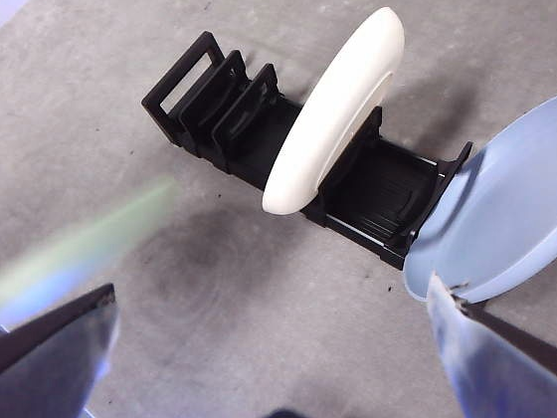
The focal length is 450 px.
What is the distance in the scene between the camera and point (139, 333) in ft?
1.501

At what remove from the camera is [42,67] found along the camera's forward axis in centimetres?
68.4

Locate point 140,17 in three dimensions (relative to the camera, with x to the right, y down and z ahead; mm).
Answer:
(-208, -290, 683)

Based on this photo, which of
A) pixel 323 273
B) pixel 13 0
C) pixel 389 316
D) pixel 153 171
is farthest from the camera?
pixel 13 0

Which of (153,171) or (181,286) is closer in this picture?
(181,286)

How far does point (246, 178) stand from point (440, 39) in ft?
0.933

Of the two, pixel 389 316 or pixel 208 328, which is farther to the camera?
pixel 208 328

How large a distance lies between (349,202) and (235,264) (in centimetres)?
13.5

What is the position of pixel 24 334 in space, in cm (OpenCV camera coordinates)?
(-4.4, 2.2, 7.8)

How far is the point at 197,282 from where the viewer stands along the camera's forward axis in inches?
18.45

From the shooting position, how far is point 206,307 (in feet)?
1.490

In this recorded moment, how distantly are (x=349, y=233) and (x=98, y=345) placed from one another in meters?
0.360

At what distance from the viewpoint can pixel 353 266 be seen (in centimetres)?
44.0

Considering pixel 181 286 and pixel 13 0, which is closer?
pixel 181 286

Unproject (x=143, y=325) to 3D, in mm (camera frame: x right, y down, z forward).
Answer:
(-138, 120, 460)

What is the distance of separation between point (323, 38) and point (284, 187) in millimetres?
319

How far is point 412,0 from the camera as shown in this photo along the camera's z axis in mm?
573

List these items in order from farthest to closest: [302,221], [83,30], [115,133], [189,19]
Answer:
1. [83,30]
2. [189,19]
3. [115,133]
4. [302,221]

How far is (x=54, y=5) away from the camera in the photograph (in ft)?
2.451

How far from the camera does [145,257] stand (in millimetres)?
495

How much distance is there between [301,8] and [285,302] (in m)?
0.405

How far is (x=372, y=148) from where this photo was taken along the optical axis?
47.6 cm

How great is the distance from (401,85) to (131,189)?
0.341 metres
